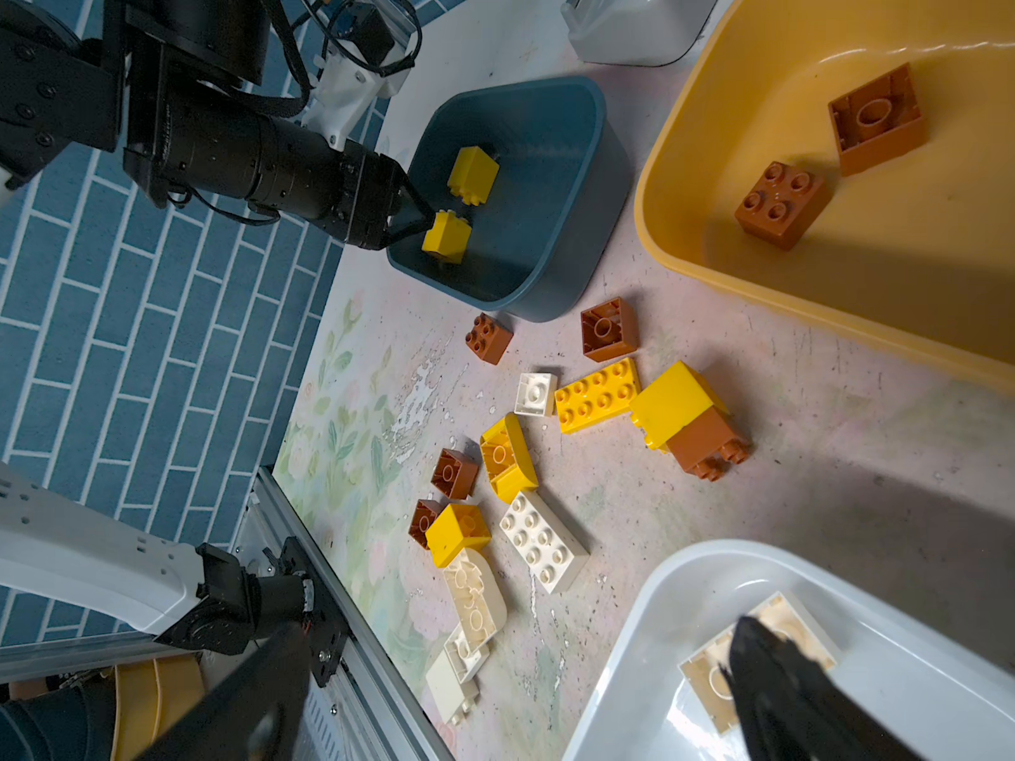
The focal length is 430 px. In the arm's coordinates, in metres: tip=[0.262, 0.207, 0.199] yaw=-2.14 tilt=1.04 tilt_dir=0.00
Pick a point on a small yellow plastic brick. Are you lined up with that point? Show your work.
Small yellow plastic brick: pixel (473, 172)
Spot straight below the gripper: (744, 596)
Error right in the image: about -0.176 m
Error up in the image: about 0.360 m
Image right, in the arm's axes = (cos(yaw), sin(yaw)) = (cos(-2.14), sin(-2.14)) = (-0.539, -0.842)
Image up, in the arm's axes = (-sin(yaw), cos(yaw)) = (0.842, -0.539)
Move = error right * image right + error up * image up = -0.176 * (-0.539, -0.842) + 0.360 * (0.842, -0.539) = (0.398, -0.046) m
New position = tip + move = (0.262, 0.207) + (0.398, -0.046) = (0.660, 0.161) m
Length of the move = sqrt(0.398^2 + (-0.046)^2) = 0.401 m
Lined up (within 0.02 m)? 0.401 >= 0.02, so no
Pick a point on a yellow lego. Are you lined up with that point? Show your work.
Yellow lego: pixel (592, 400)
Spot straight below the gripper: (744, 596)
Error right in the image: about -0.077 m
Error up in the image: about 0.117 m
Image right, in the arm's axes = (cos(yaw), sin(yaw)) = (cos(-2.14), sin(-2.14)) = (-0.539, -0.842)
Image up, in the arm's axes = (-sin(yaw), cos(yaw)) = (0.842, -0.539)
Move = error right * image right + error up * image up = -0.077 * (-0.539, -0.842) + 0.117 * (0.842, -0.539) = (0.140, 0.002) m
New position = tip + move = (0.262, 0.207) + (0.140, 0.002) = (0.402, 0.209) m
Length of the move = sqrt(0.140^2 + 0.002^2) = 0.140 m
Lined up (within 0.02 m)? 0.140 >= 0.02, so no
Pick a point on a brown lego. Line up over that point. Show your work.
Brown lego: pixel (879, 125)
Spot straight below the gripper: (744, 596)
Error right in the image: about 0.102 m
Error up in the image: about 0.202 m
Image right, in the arm's axes = (cos(yaw), sin(yaw)) = (cos(-2.14), sin(-2.14)) = (-0.539, -0.842)
Image up, in the arm's axes = (-sin(yaw), cos(yaw)) = (0.842, -0.539)
Move = error right * image right + error up * image up = 0.102 * (-0.539, -0.842) + 0.202 * (0.842, -0.539) = (0.115, -0.195) m
New position = tip + move = (0.262, 0.207) + (0.115, -0.195) = (0.377, 0.012) m
Length of the move = sqrt(0.115^2 + (-0.195)^2) = 0.226 m
Lined up to begin with (within 0.02 m)? 0.226 >= 0.02, so no
